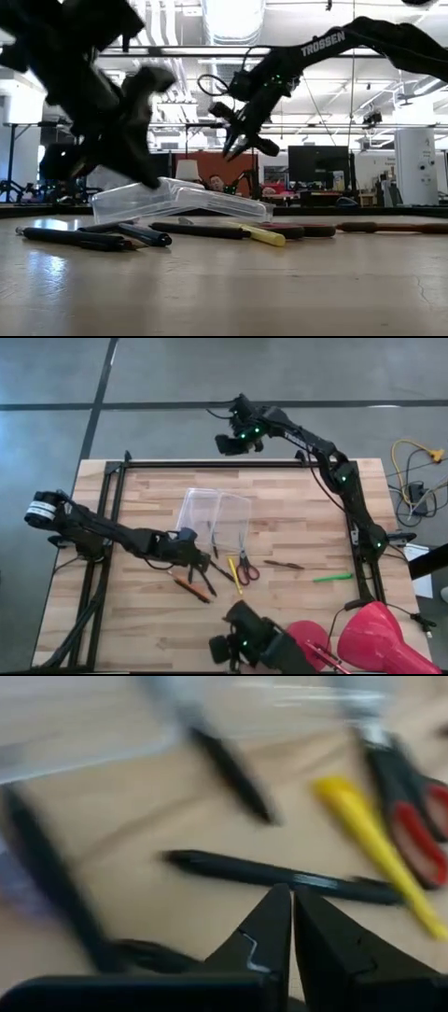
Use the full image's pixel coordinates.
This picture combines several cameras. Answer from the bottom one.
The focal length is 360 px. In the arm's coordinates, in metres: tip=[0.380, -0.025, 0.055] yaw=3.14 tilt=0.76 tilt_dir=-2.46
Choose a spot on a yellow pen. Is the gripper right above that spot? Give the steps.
Yellow pen: at (377, 851)
Going straight down, the gripper lands at: (183, 891)
Error right in the picture: about 0.126 m
Error up in the picture: about 0.023 m
Picture right, in the arm's axes = (cos(yaw), sin(yaw)) = (cos(3.14), sin(3.14)) = (-1.000, 0.002)
Picture up, in the arm's axes = (-sin(yaw), cos(yaw)) = (-0.002, -1.000)
Move = error right * picture right + error up * picture up = 0.126 * (-1.000, 0.002) + 0.023 * (-0.002, -1.000) = (-0.126, -0.023) m
New position = tip + move = (0.380, -0.025) + (-0.126, -0.023) = (0.254, -0.048) m
Distance to move = sqrt((-0.126)^2 + (-0.023)^2) = 0.128 m
Lined up (within 0.02 m)? 0.128 >= 0.02, so no
